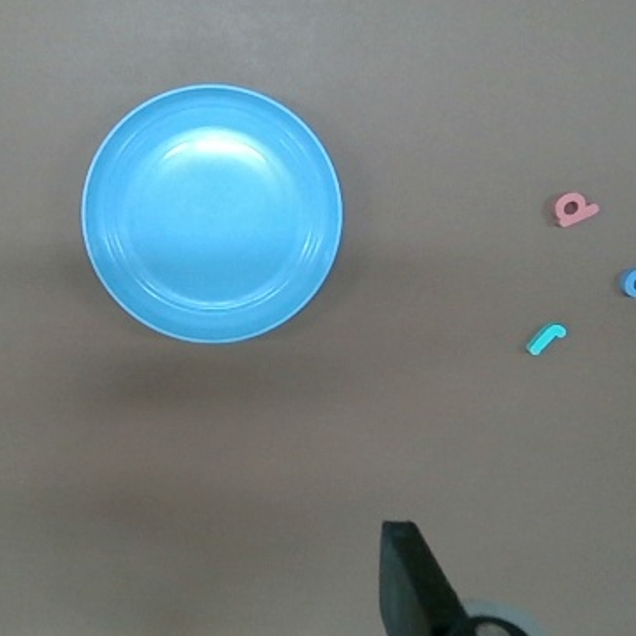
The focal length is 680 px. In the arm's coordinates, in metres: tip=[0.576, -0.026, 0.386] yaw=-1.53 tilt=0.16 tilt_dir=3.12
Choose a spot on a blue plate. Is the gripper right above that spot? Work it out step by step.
Blue plate: pixel (211, 215)
Spot straight below the gripper: (216, 240)
Offset right in the picture ≈ -0.003 m
Offset up in the picture ≈ 0.020 m
Picture right, in the arm's axes = (cos(yaw), sin(yaw)) = (cos(-1.53), sin(-1.53)) = (0.041, -0.999)
Picture up, in the arm's axes = (-sin(yaw), cos(yaw)) = (0.999, 0.041)
Move = offset right × picture right + offset up × picture up = -0.003 × (0.041, -0.999) + 0.020 × (0.999, 0.041) = (0.020, 0.004) m
New position = tip + move = (0.576, -0.026) + (0.020, 0.004) = (0.596, -0.022) m
Length of the move = √(0.020² + 0.004²) = 0.02040 m
Lined up (within 0.02 m)? 0.02040 ≥ 0.02, so no
